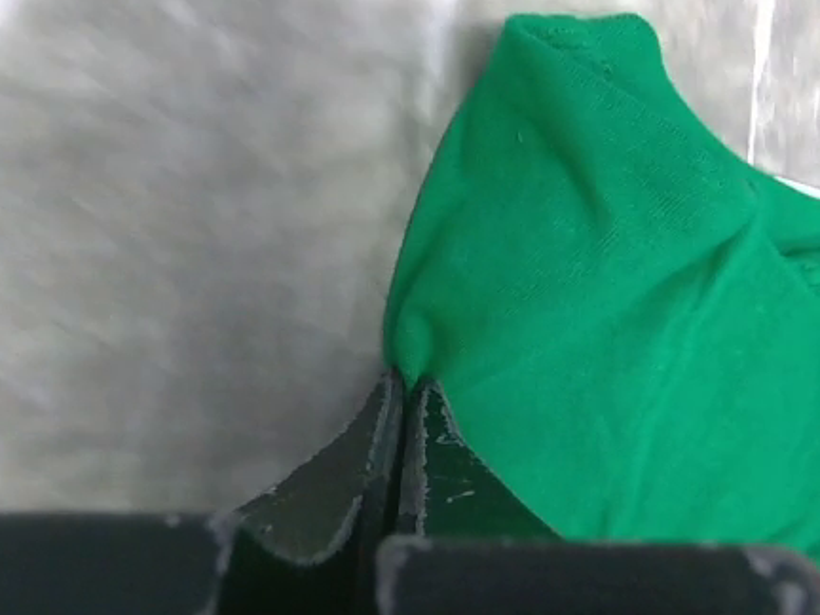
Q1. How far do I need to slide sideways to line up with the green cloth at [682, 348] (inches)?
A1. 3 right

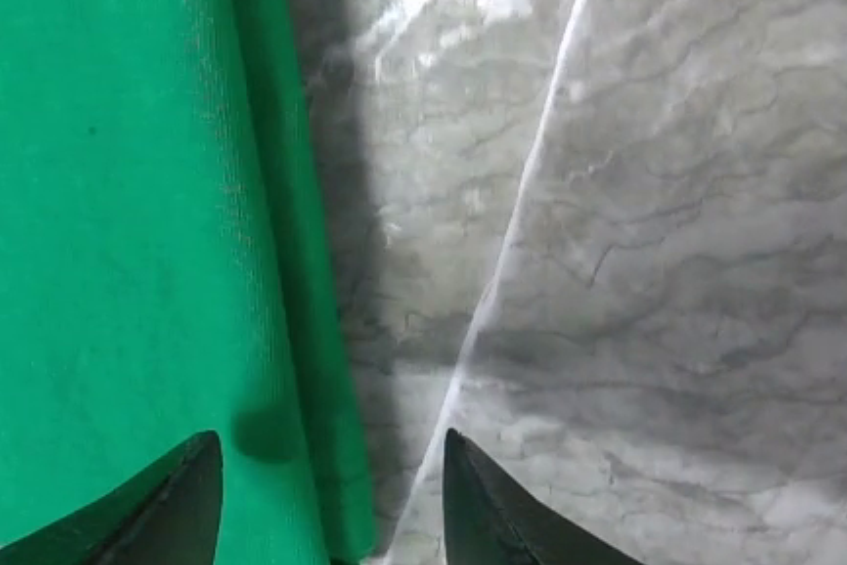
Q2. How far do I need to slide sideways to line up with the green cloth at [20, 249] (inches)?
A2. 3 left

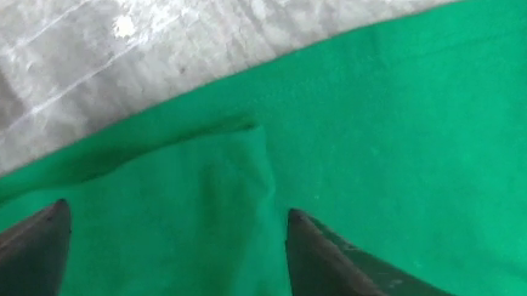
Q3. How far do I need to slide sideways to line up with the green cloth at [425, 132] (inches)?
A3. 4 right

